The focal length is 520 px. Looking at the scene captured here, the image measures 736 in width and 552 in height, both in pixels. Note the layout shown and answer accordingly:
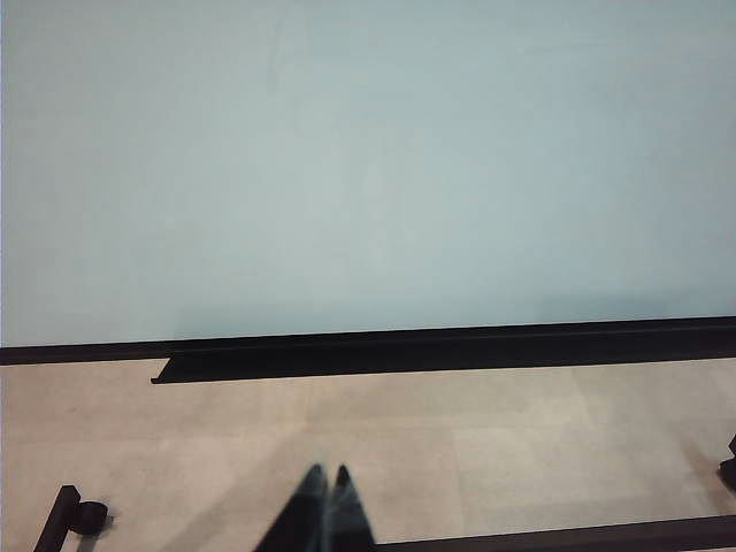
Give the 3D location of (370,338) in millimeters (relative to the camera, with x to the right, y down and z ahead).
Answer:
(-6, 49, 417)

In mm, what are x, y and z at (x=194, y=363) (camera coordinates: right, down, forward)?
(-141, 67, 402)

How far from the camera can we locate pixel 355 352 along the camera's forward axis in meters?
0.406

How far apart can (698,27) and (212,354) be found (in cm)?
38.9

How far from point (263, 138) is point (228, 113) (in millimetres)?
25

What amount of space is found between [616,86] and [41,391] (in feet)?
1.454

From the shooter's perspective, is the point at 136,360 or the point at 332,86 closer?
the point at 332,86

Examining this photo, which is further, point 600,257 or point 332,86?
point 600,257

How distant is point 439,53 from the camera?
0.303 m

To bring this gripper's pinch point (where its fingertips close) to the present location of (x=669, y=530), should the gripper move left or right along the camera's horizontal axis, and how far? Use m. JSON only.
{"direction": "right", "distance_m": 0.165}

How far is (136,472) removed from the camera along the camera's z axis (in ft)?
1.078

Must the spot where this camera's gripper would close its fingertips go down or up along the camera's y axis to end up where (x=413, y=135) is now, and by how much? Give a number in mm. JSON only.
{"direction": "up", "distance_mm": 128}

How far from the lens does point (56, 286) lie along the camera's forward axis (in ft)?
1.295

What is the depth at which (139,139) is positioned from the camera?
33.0 centimetres

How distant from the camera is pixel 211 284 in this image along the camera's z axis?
0.395 m

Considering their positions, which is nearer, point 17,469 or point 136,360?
point 17,469

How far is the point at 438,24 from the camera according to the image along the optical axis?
29.4 cm

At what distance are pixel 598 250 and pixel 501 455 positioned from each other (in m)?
0.165

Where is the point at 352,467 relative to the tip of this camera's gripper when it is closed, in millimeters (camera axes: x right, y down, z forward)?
(-6, 80, 230)

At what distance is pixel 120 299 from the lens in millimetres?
402

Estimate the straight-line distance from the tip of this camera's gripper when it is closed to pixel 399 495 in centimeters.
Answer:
23.4

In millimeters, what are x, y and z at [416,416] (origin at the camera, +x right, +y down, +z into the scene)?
(27, 95, 355)

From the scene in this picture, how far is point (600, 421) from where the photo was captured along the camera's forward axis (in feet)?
1.136

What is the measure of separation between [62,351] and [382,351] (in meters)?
0.254

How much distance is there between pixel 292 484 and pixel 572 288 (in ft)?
0.812
